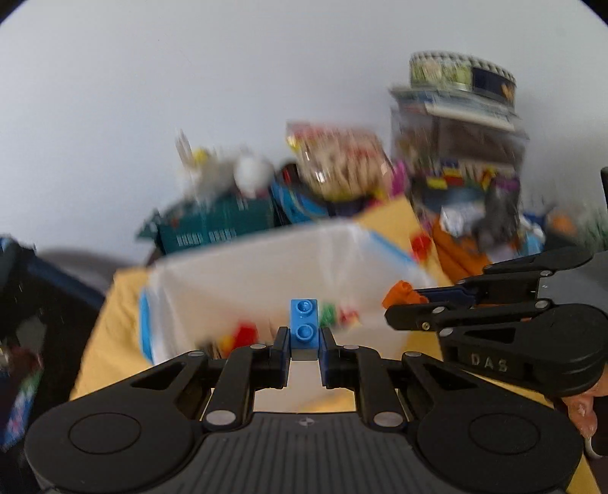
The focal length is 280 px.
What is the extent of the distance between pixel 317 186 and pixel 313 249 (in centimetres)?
24.4

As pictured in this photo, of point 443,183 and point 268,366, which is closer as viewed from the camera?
point 268,366

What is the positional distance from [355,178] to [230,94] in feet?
1.193

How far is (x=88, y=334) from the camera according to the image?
24.80 inches

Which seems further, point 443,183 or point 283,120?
point 283,120

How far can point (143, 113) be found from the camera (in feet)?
1.764

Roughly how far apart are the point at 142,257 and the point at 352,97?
743 mm

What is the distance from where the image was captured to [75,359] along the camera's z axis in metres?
0.529

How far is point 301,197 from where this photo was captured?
0.559 m

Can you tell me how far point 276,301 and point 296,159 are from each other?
43.4 centimetres

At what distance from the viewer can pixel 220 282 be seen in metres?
0.324

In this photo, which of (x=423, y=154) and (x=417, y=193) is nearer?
(x=423, y=154)

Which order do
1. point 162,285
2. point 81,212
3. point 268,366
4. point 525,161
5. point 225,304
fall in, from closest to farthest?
point 268,366 < point 162,285 < point 225,304 < point 525,161 < point 81,212

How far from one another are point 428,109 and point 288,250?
361mm

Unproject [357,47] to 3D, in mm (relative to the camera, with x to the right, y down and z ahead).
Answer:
(133, -557, 537)

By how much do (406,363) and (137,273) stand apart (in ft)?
1.633

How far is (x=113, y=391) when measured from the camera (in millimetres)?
61

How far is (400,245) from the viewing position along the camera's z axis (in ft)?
1.606

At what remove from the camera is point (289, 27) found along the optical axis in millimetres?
489

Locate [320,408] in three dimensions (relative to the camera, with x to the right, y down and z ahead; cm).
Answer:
(1.8, 14.6, 27.3)

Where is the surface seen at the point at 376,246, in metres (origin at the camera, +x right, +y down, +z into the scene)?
(0.085, -0.028, 0.324)

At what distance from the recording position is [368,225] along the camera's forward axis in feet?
1.682

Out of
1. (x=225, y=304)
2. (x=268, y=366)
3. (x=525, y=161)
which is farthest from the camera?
(x=525, y=161)
